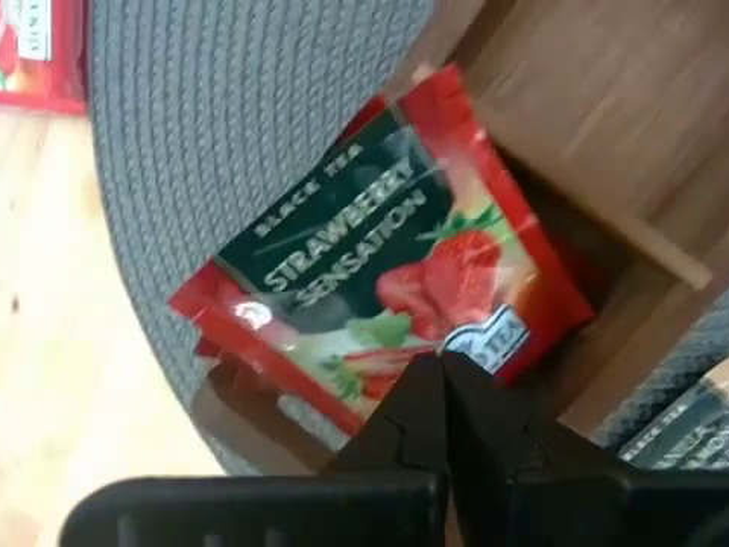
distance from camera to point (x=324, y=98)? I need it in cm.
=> Roughly 14.8 cm.
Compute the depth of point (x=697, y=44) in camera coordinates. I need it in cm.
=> Roughly 11.7 cm.
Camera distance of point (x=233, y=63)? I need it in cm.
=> Roughly 15.2 cm.
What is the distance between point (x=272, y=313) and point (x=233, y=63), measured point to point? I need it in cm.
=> Roughly 9.4 cm.
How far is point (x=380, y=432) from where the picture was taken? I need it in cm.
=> Roughly 6.8 cm.
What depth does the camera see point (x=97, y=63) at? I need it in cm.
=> Roughly 16.2 cm.
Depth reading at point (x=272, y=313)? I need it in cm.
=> Roughly 9.5 cm.
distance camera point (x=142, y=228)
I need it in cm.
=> Roughly 17.0 cm.
